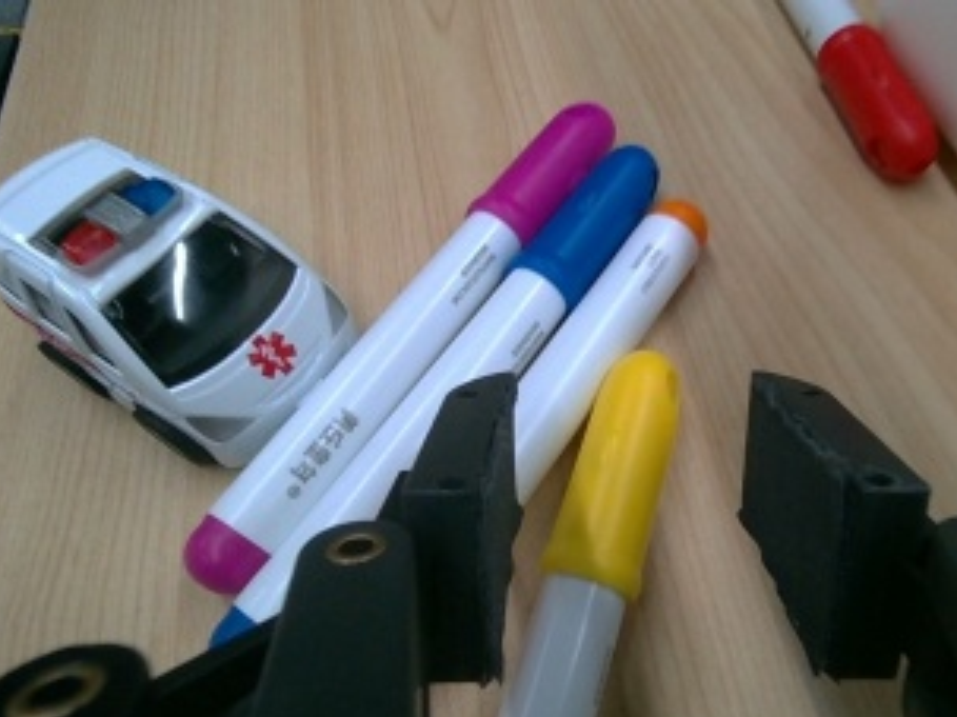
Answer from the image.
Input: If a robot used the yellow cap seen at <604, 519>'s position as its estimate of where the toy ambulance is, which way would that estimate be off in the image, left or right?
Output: right
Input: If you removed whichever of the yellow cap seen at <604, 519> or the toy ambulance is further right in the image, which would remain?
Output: the toy ambulance
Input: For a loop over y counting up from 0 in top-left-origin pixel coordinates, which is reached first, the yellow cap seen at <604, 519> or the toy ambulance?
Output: the toy ambulance
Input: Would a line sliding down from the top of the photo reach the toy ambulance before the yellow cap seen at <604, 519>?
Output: yes
